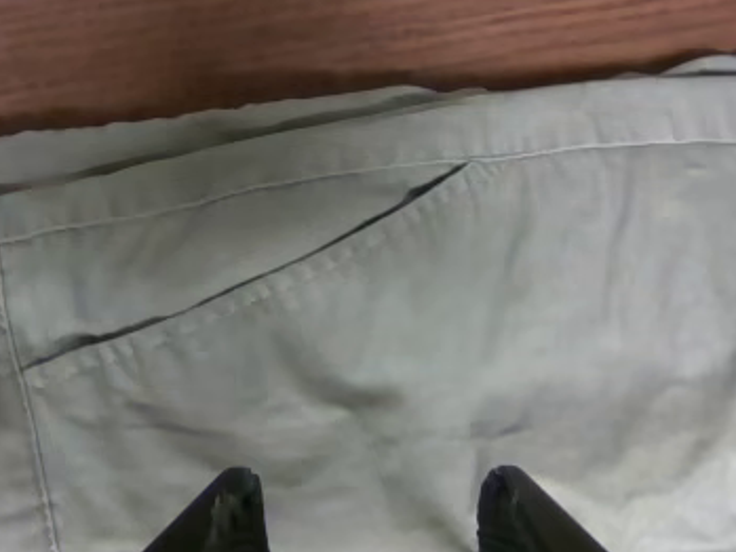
> For my depth test, please say which of the spot at pixel column 15, row 487 and the spot at pixel column 701, row 308 is the farther object.
the spot at pixel column 701, row 308
> Distance of the spot at pixel column 285, row 397 from the lens in cm?
23.2 cm
> Could you work out the distance between the spot at pixel column 233, row 262 and the spot at pixel column 450, row 344 in cm?
8.1 cm
> Compute the depth of the spot at pixel column 450, row 344 in camera coordinates. Measure in cm.
24.2 cm
> I'd like the distance from the camera to the spot at pixel column 315, row 253. Measure in cm.
23.8 cm
